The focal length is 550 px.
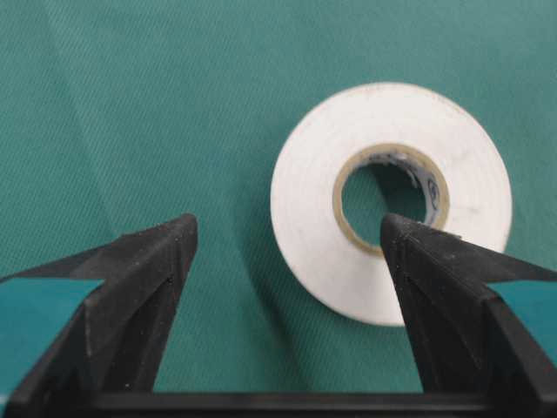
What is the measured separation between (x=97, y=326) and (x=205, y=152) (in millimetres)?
104

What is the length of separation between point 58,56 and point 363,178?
120 mm

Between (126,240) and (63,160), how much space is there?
0.258 ft

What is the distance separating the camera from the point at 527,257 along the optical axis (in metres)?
0.190

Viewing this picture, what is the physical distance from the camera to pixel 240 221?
194mm

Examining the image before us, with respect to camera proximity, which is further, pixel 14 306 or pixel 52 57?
pixel 52 57

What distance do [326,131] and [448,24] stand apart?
6.8 cm

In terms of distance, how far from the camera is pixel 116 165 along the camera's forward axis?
197 mm

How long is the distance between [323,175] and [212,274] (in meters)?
0.052

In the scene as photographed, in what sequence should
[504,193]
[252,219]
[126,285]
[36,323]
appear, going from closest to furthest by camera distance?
[36,323]
[126,285]
[504,193]
[252,219]

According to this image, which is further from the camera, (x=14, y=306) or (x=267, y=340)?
(x=267, y=340)

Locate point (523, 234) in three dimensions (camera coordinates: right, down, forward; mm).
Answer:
(88, 10, 191)

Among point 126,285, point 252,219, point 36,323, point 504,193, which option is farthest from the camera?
point 252,219

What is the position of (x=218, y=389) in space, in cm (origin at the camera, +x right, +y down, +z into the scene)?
(-1.7, 6.2, 18.7)

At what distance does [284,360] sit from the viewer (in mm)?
187

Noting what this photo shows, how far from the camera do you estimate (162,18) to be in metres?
0.204

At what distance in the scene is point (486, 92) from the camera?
198mm

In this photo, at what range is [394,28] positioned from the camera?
7.96 inches

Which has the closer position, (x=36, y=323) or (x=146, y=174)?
(x=36, y=323)

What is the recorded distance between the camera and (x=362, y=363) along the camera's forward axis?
0.612ft

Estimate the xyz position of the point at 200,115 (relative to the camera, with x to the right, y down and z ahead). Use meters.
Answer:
(-0.025, -0.032, 0.199)

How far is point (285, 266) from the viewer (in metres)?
0.192

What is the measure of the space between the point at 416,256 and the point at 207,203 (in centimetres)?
8.6
